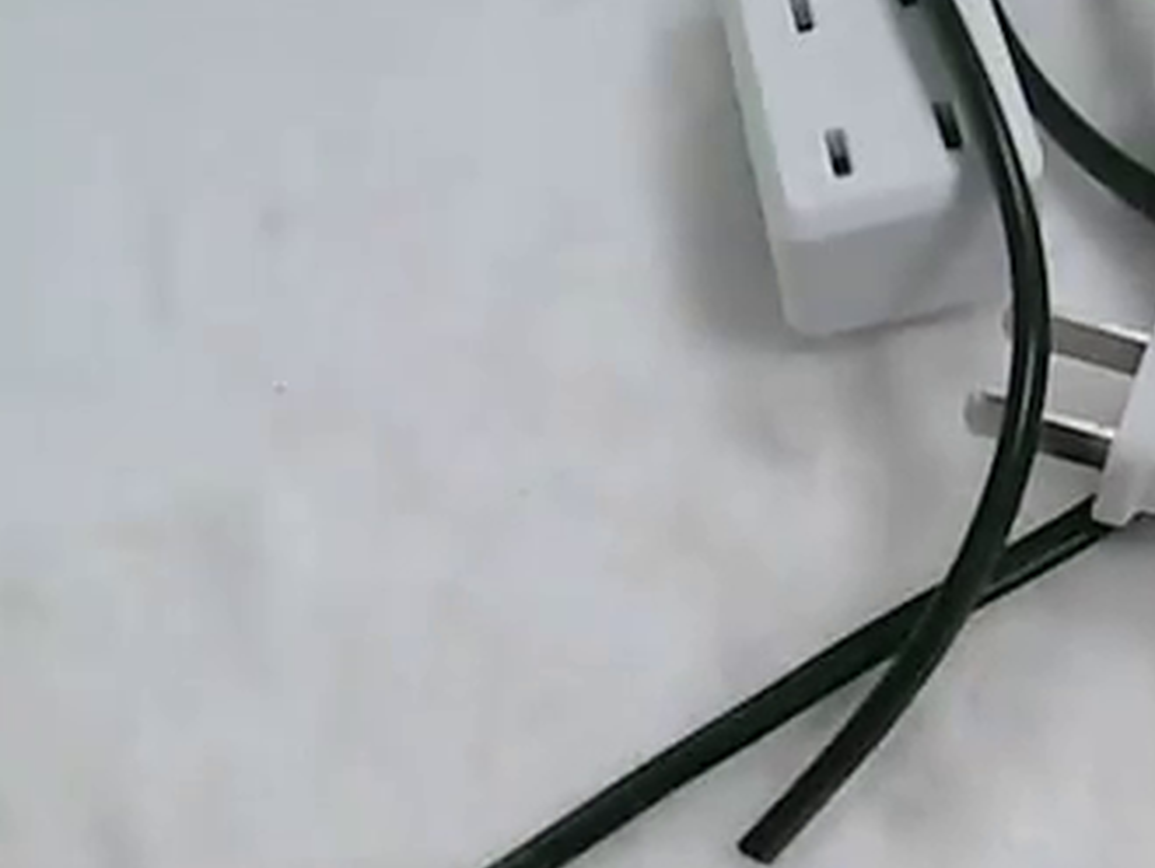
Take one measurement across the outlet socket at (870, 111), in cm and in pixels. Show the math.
True size ≈ 2.0 cm
Opposite edges: (752, 138), (957, 92)
Apparent size = √((957 - 752)² + (138 - 92)²) = 210 px
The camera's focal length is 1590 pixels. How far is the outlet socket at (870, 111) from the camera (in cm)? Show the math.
Distance from the camera = focal length × true size / apparent size = 1590 × 2.0 / 210 = 15.1 cm
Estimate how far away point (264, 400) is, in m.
0.172
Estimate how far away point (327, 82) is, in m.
0.182
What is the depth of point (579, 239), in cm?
17.1
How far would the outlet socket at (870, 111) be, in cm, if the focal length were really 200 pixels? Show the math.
Distance from the camera = focal length × true size / apparent size = 200 × 2.0 / 210 = 1.9 cm
